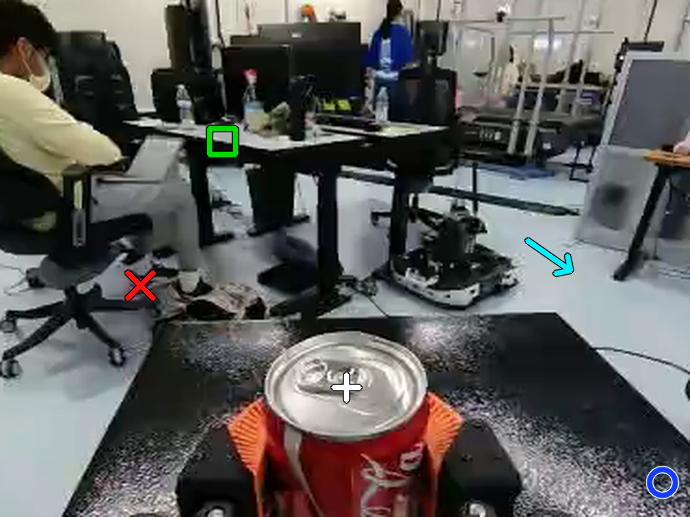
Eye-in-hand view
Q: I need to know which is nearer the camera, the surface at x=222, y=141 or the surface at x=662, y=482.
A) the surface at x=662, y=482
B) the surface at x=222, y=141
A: A) the surface at x=662, y=482
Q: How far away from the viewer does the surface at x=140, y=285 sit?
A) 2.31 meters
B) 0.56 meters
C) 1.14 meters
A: A) 2.31 meters
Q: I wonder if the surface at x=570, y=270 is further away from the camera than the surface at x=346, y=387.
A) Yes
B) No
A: A) Yes
